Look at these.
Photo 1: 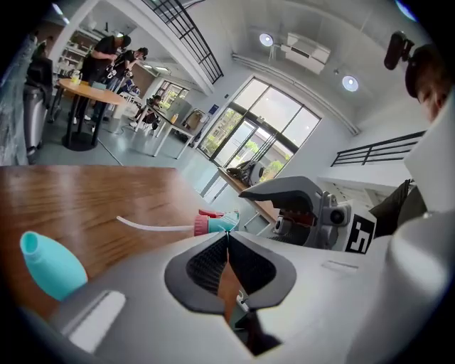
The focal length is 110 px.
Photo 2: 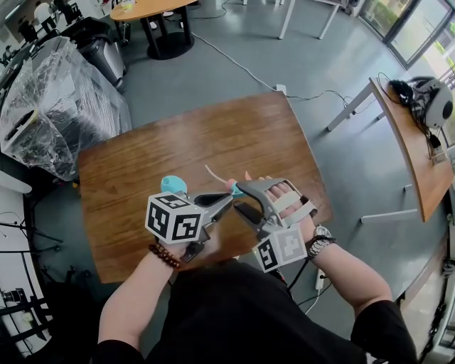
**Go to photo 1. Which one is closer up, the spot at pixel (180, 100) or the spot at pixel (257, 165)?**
The spot at pixel (257, 165).

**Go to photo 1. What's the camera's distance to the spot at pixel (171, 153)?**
Around 254 centimeters.

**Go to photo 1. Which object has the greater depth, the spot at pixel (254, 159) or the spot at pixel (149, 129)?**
The spot at pixel (254, 159).

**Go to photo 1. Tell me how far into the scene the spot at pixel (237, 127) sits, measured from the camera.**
Around 413 centimeters.

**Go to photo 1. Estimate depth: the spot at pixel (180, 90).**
Around 435 centimeters.

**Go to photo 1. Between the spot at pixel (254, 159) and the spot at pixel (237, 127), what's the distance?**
Around 149 centimeters.

